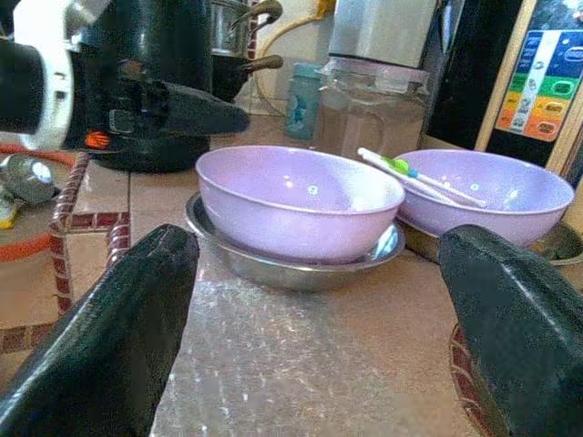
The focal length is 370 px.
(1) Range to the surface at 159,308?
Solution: 7.0 centimetres
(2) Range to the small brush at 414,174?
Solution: 33.1 centimetres
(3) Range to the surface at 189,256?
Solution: 8.6 centimetres
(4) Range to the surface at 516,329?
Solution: 6.8 centimetres
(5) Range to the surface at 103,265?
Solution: 31.1 centimetres
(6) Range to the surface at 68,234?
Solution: 29.6 centimetres
